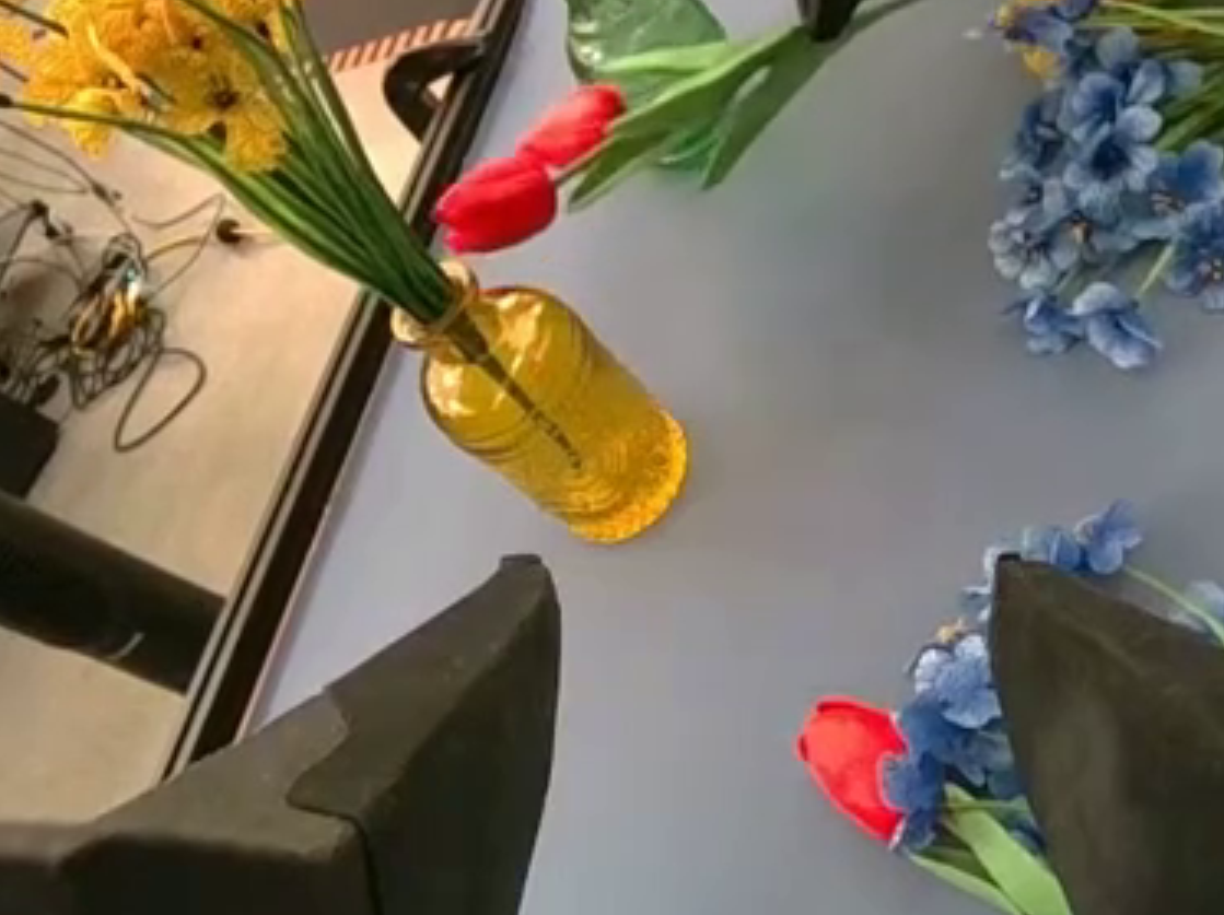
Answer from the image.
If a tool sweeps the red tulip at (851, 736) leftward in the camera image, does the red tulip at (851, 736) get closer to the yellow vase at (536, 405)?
Yes
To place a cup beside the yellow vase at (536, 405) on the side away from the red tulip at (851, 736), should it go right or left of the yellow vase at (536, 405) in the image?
Left
